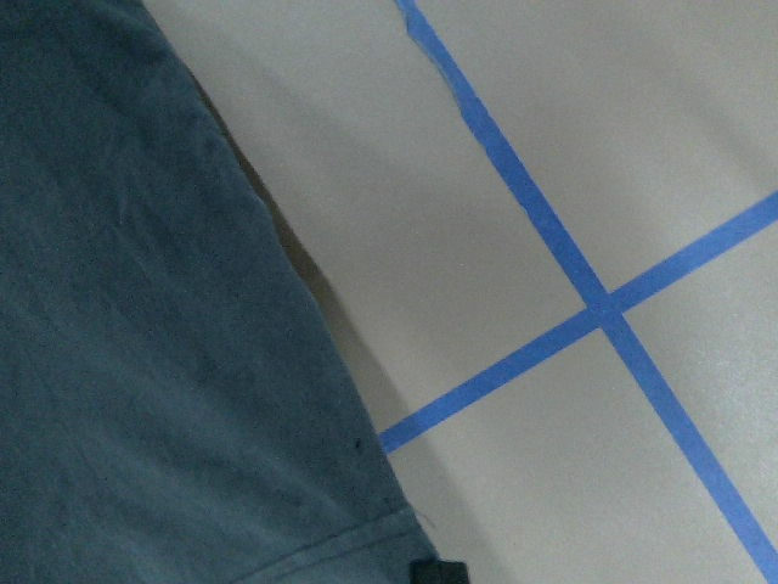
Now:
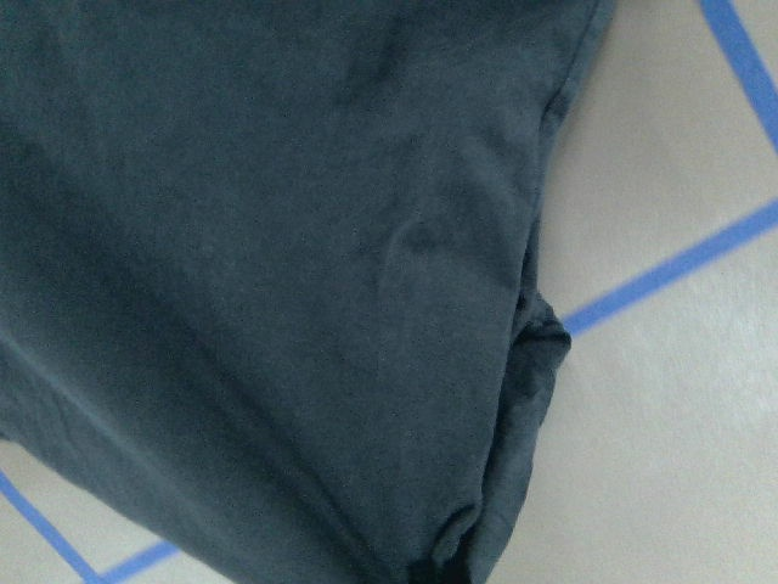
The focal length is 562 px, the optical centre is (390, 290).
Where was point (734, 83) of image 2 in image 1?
[524, 212]
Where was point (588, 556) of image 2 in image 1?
out of view
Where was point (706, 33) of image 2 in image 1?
[495, 171]
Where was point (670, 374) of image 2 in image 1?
[497, 474]
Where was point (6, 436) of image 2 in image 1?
out of view
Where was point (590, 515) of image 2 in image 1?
out of view
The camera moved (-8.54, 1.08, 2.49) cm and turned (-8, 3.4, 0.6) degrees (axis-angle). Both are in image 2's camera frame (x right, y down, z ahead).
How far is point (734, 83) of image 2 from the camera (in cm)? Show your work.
Match in image 1: (524, 212)
Lens distortion: small
Corrected for the turn = (524, 212) rotated by (8, -3.4, -0.6) degrees = (491, 130)
Disparity in x = 491 - 734 = -243 px
Pixels from centre = 491 - 390 = 101 px
Depth = (focal length * move right - pixels from centre * move ahead) / disparity = (562 * (-8.54) - 101 * 2.49) / (-243) = (-4799.48 - 251.49) / (-243) = -5050.97 / (-243) = 20.8 cm
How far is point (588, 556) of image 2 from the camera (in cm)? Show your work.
Match in image 1: out of view, so can't triangulate
Depth ≈ 26.6 cm
